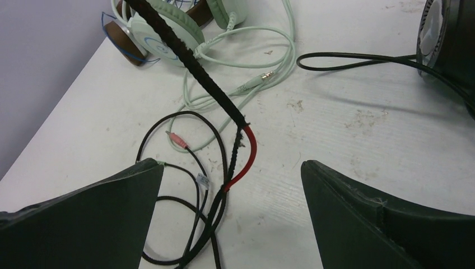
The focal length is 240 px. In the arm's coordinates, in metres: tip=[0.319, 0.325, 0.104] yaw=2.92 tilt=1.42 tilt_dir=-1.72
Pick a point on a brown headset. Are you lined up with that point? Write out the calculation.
Brown headset: at (198, 12)
Where the gripper would land if it went straight down: (278, 202)
Error right in the image ≈ -0.094 m
Error up in the image ≈ 0.306 m
Image right, in the arm's axes = (cos(yaw), sin(yaw)) = (cos(2.92), sin(2.92)) = (-0.976, 0.220)
Image up, in the arm's axes = (-sin(yaw), cos(yaw)) = (-0.220, -0.976)
Move = error right * image right + error up * image up = -0.094 * (-0.976, 0.220) + 0.306 * (-0.220, -0.976) = (0.024, -0.319) m
Goal = tip + move = (0.319, 0.325) + (0.024, -0.319) = (0.343, 0.006) m
Distance to move = sqrt(0.024^2 + (-0.319)^2) = 0.320 m
Lined up (within 0.02 m)? 0.320 >= 0.02, so no
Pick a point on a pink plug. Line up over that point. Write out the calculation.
Pink plug: at (175, 138)
Where the gripper would land if it went straight down: (278, 202)
Error right in the image ≈ -0.123 m
Error up in the image ≈ 0.093 m
Image right, in the arm's axes = (cos(yaw), sin(yaw)) = (cos(2.92), sin(2.92)) = (-0.976, 0.220)
Image up, in the arm's axes = (-sin(yaw), cos(yaw)) = (-0.220, -0.976)
Move = error right * image right + error up * image up = -0.123 * (-0.976, 0.220) + 0.093 * (-0.220, -0.976) = (0.100, -0.118) m
Goal = tip + move = (0.319, 0.325) + (0.100, -0.118) = (0.419, 0.207) m
Distance to move = sqrt(0.100^2 + (-0.118)^2) = 0.155 m
Lined up before the move (within 0.02 m)? 0.155 >= 0.02, so no
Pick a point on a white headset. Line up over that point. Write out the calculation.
White headset: at (228, 14)
Where the gripper would land if it went straight down: (278, 202)
Error right in the image ≈ -0.030 m
Error up in the image ≈ 0.239 m
Image right, in the arm's axes = (cos(yaw), sin(yaw)) = (cos(2.92), sin(2.92)) = (-0.976, 0.220)
Image up, in the arm's axes = (-sin(yaw), cos(yaw)) = (-0.220, -0.976)
Move = error right * image right + error up * image up = -0.030 * (-0.976, 0.220) + 0.239 * (-0.220, -0.976) = (-0.023, -0.240) m
Goal = tip + move = (0.319, 0.325) + (-0.023, -0.240) = (0.296, 0.085) m
Distance to move = sqrt((-0.023)^2 + (-0.240)^2) = 0.241 m
Lined up before the move (within 0.02 m)? 0.241 >= 0.02, so no
